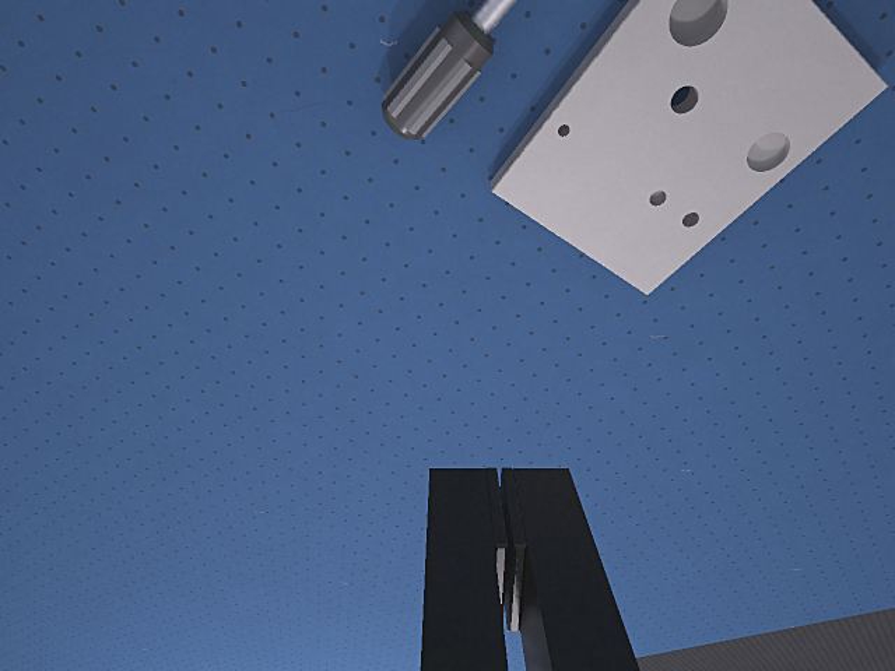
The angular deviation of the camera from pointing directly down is 40°.
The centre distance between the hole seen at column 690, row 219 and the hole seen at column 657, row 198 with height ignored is 20 mm.
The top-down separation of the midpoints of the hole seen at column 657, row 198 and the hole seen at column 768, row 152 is 43 mm.
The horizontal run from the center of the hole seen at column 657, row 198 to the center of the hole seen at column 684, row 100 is 40 mm.
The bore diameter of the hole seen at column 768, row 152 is 16 mm.
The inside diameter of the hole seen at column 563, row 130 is 5 mm.
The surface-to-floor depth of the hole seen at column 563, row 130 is 5 mm.
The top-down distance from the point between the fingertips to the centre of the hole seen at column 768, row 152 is 116 mm.
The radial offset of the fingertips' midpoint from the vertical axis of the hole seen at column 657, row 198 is 77 mm.
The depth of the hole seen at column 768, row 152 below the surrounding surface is 4 mm.
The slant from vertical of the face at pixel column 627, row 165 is 90°.
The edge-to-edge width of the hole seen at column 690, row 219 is 7 mm.
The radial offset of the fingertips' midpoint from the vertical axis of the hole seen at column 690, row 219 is 96 mm.
